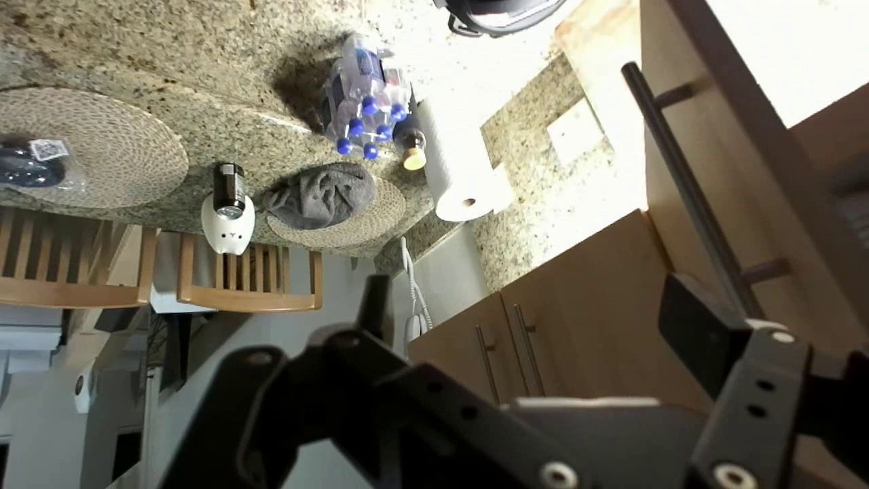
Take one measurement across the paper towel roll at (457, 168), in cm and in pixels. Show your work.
True size ≈ 32.0 cm
Endpoints: (439, 95), (470, 218)
Size in pixels = √((470 - 439)² + (218 - 95)²) = 127 px
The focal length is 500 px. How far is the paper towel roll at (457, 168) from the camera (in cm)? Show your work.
Distance = focal length · true size / size in pixels = 500 · 32.0 / 127 = 126.0 cm
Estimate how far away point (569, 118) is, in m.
1.166
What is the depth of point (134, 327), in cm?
286.1
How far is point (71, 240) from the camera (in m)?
1.426
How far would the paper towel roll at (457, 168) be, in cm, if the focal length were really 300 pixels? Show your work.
Distance = focal length · true size / size in pixels = 300 · 32.0 / 127 = 75.6 cm
